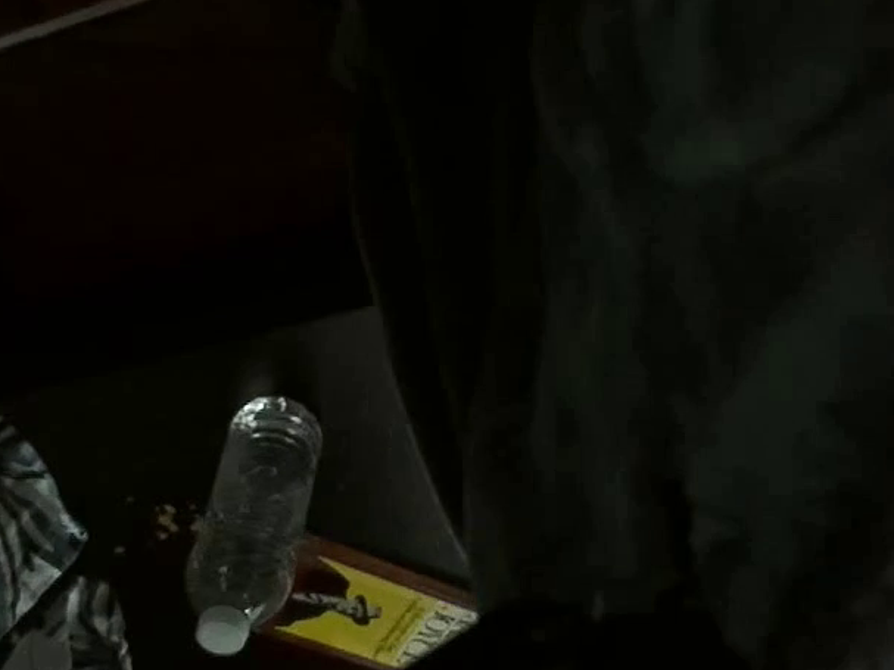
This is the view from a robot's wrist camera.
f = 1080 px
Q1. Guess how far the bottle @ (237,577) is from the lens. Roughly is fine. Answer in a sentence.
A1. Looking through the camera, the bottle @ (237,577) is about 64 cm away.

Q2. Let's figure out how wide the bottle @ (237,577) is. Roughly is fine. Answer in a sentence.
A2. A grasp on the bottle @ (237,577) requires a jaw opening of about 6 cm.

